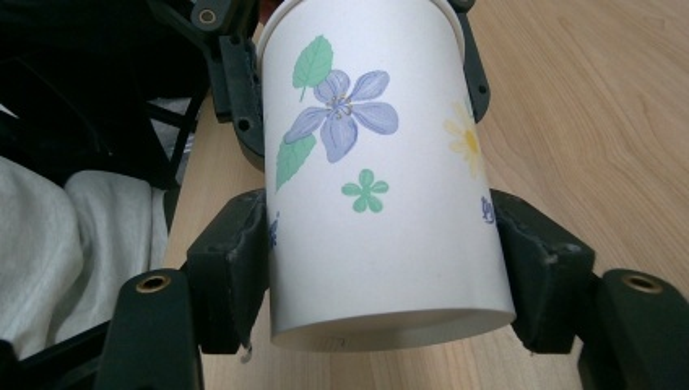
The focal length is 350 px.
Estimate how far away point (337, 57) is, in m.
0.081
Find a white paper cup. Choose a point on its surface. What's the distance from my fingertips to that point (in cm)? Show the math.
Where the fingertips would meet: at (371, 215), depth ≈ 11.2 cm
White paper cup: at (389, 277), depth ≈ 6.3 cm
Forward = object depth - fingertip depth = 6.3 - 11.2 = -4.9 cm
Right of the fingertips ≈ -0.1 cm
Down from the fingertips ≈ 0.8 cm
Straight-line distance = √(forward² + right² + down²) = √((-4.9)² + (-0.1)² + 0.8²) = 5.0 cm
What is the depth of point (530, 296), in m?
0.071
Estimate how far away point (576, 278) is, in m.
0.065
